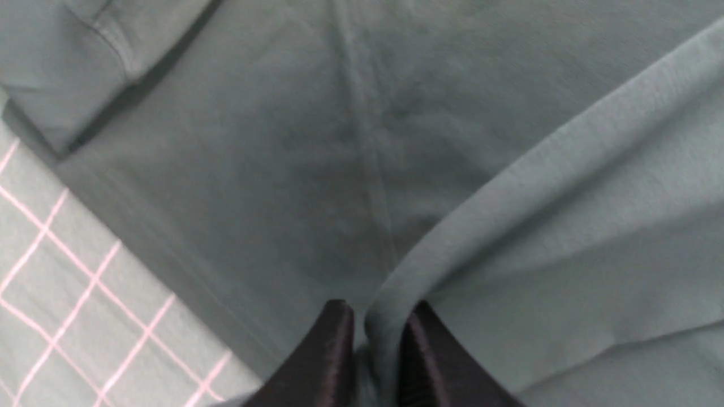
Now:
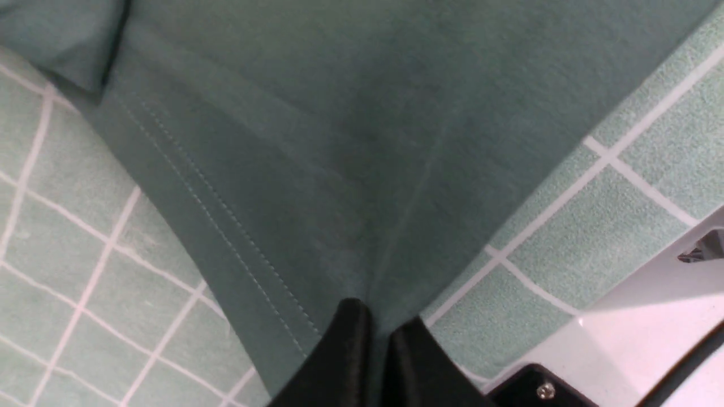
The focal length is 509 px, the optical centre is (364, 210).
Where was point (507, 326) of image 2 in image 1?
out of view
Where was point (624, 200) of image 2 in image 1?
out of view
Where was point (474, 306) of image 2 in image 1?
out of view
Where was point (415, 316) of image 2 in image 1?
on the gripper
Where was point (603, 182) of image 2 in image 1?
out of view
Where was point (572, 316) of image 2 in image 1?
out of view
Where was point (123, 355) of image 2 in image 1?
out of view
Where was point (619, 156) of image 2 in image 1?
out of view
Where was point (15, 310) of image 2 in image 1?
out of view
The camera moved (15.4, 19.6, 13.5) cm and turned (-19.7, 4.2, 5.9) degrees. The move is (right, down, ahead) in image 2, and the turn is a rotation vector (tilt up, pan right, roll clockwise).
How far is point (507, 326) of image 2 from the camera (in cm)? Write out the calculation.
Same point in image 1: out of view, so can't triangulate
Estimated depth ≈ 19.0 cm
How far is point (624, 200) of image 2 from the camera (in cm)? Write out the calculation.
Same point in image 1: out of view, so can't triangulate
Estimated depth ≈ 16.0 cm
